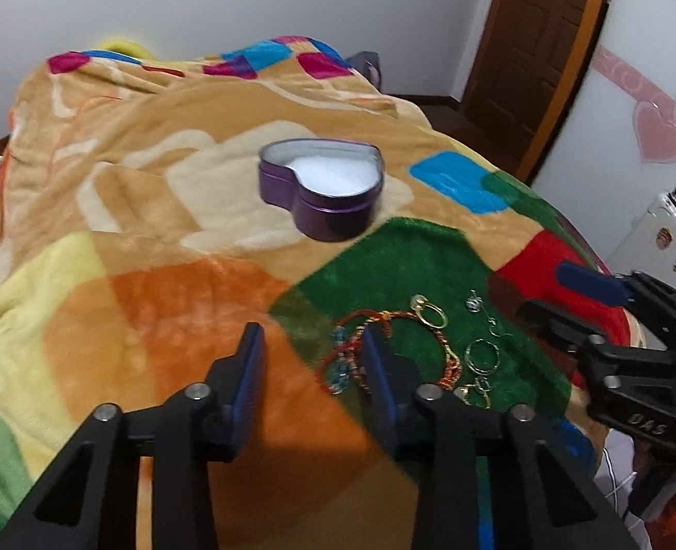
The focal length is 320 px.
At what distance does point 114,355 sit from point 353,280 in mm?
135

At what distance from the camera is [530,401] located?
0.474ft

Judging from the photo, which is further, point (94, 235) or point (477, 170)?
point (477, 170)

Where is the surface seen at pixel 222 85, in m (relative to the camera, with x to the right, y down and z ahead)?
(-0.130, -0.214, 0.298)

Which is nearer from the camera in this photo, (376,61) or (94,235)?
(94,235)

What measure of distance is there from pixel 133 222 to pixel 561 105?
1.233 meters

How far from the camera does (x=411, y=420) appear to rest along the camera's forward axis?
7.5 cm

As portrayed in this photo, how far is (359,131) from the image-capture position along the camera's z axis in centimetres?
32.0

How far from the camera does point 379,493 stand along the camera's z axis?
4.09 inches

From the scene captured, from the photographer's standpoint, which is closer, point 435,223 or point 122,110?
point 435,223

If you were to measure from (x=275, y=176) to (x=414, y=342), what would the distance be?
14.6 cm

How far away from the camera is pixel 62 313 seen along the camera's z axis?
0.107m

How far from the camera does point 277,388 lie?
0.120 m

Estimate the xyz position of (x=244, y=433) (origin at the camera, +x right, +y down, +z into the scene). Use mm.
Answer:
(-24, 44, 76)

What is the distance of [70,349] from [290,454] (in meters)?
0.099

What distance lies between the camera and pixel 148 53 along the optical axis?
87.6cm

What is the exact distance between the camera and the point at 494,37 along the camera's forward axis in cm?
136.6

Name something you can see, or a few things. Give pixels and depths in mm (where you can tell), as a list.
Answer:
- purple heart-shaped tin [322,188]: 208 mm
- white cabinet [664,239]
- patchwork blanket [148,291]: 141 mm
- wooden door [545,38]: 1087 mm
- red-orange braided bracelet [396,332]
